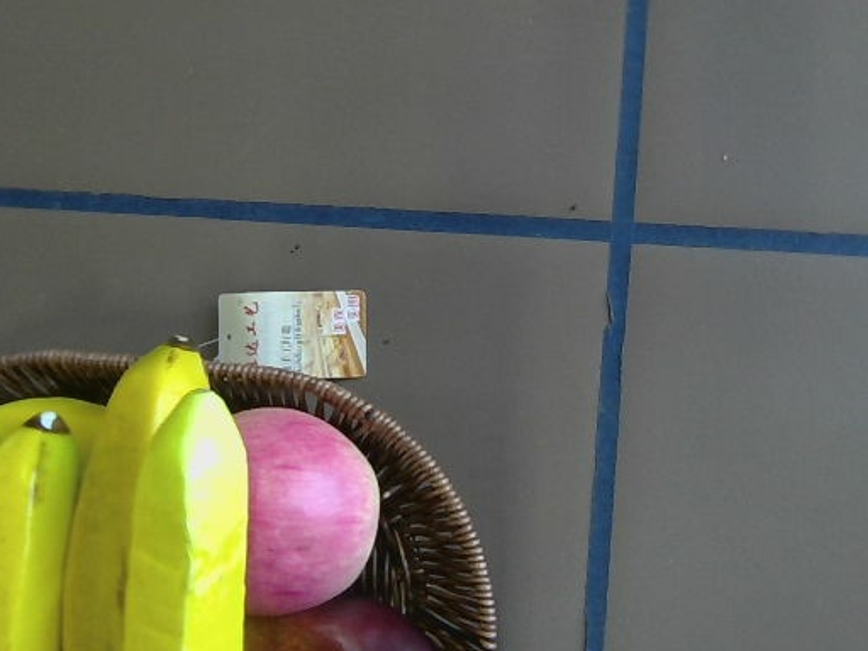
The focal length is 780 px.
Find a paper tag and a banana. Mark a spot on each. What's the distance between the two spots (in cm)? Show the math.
Paper tag: pixel (311, 331), depth ≈ 37.9 cm
Banana: pixel (190, 519), depth ≈ 26.3 cm
Difference across the image ≈ 6.2 cm
Depth difference = 37.9 − 26.3 = 11.6 cm
Total distance = √(difference across the image² + depth difference²) = √(6.2² + 11.6²) = 13.2 cm
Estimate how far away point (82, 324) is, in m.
0.398
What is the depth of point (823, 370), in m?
0.357
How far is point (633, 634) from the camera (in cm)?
36.3
